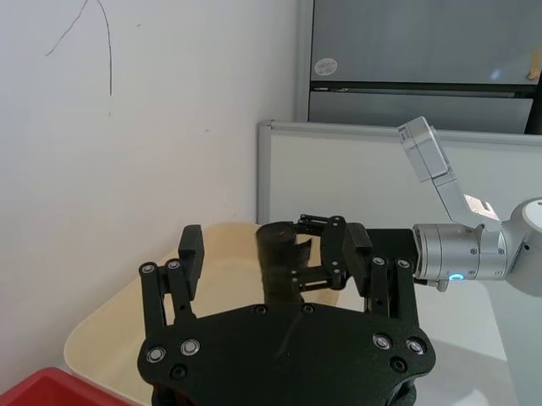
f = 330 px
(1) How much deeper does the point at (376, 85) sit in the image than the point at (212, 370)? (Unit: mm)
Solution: How much farther the point at (376, 85) is than the point at (212, 370) from the camera: 878 mm.
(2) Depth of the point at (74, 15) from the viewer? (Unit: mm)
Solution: In camera coordinates, the point at (74, 15) has a depth of 338 mm.
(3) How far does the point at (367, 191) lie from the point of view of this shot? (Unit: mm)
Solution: The depth of the point at (367, 191) is 788 mm.
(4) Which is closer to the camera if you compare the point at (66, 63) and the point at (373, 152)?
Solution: Between the point at (373, 152) and the point at (66, 63), the nearer to the camera turns out to be the point at (66, 63).
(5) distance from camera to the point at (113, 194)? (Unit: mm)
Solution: In camera coordinates, the point at (113, 194) has a depth of 444 mm.
